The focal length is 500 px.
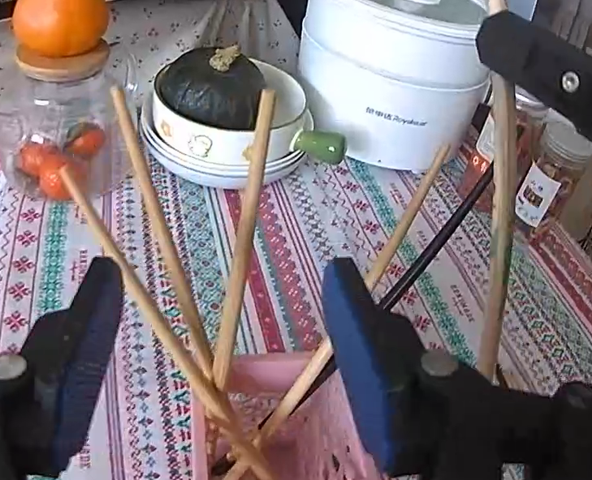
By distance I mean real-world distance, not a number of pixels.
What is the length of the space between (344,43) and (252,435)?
1.194ft

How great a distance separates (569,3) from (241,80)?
2.423 ft

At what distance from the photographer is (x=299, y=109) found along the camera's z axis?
0.472 meters

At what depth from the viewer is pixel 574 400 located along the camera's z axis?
3.02 inches

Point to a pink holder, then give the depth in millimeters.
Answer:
(292, 479), 280 millimeters

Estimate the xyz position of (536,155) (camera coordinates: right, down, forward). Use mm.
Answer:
(244, -74, 458)

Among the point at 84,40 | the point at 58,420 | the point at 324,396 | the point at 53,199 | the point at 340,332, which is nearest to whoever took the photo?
the point at 58,420

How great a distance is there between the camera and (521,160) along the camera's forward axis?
47.7 centimetres

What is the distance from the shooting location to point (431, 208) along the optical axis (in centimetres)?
51.3

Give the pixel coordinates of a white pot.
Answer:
(394, 74)

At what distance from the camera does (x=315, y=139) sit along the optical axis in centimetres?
44.9

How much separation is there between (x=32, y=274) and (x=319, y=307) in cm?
22.5

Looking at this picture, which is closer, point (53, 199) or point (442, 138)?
point (53, 199)

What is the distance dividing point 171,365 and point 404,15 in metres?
0.351

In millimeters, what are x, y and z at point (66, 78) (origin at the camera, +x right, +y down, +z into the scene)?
(-181, -125, 350)

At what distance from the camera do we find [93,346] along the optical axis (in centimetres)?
9.4

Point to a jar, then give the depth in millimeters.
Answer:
[65, 130], 389 millimeters

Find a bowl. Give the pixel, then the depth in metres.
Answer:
(227,147), 0.419 metres

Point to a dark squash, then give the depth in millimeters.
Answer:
[215,90], 417 millimeters

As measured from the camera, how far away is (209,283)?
386 mm

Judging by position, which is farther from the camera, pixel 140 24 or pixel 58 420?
pixel 140 24

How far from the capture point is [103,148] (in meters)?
0.467
